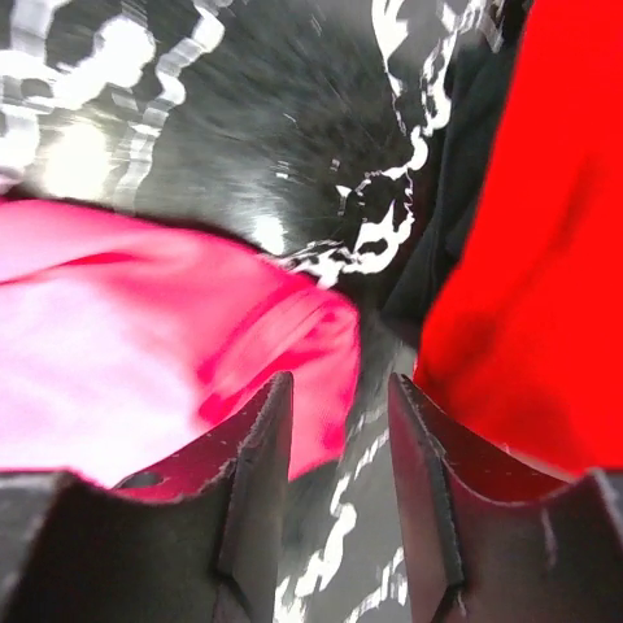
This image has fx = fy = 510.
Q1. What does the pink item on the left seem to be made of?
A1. Soft fabric

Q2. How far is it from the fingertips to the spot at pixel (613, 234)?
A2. About 8.1 centimeters.

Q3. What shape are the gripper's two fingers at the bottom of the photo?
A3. They are angular and get narrower towards their tips.

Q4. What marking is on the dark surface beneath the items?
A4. Irregular white marble-like veins

